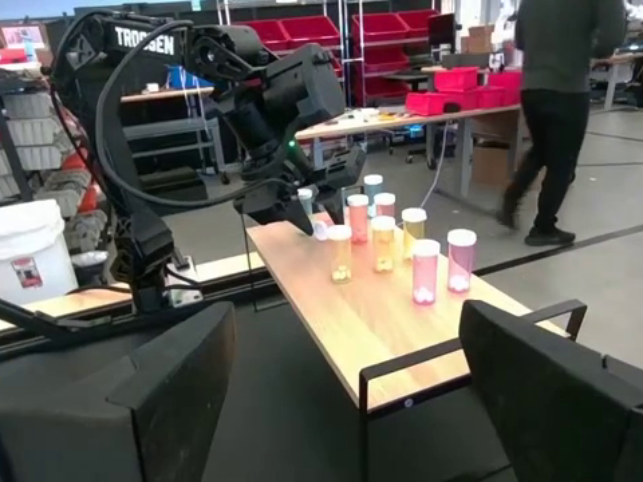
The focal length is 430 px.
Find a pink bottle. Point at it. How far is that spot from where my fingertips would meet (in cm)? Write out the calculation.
Where the fingertips would meet: at (346, 316), depth ≈ 10.9 cm
Pink bottle: at (461, 236), depth ≈ 42.8 cm
Ahead = object depth - fingertip depth = 42.8 - 10.9 = 31.9 cm
Right of the fingertips ≈ 14.5 cm
Down from the fingertips ≈ -2.5 cm
Total distance = sqrt(ahead^2 + right^2 + down^2) = sqrt(31.9^2 + 14.5^2 + (-2.5)^2) = 35.1 cm
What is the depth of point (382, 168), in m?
4.312
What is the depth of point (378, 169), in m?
4.280
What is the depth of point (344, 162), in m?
0.490
